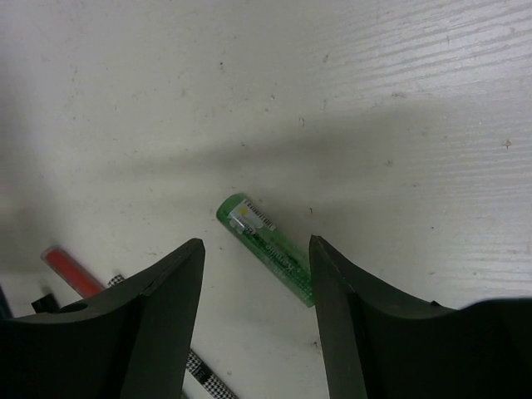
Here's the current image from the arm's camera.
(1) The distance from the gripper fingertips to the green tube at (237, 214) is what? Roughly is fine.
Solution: 3 centimeters
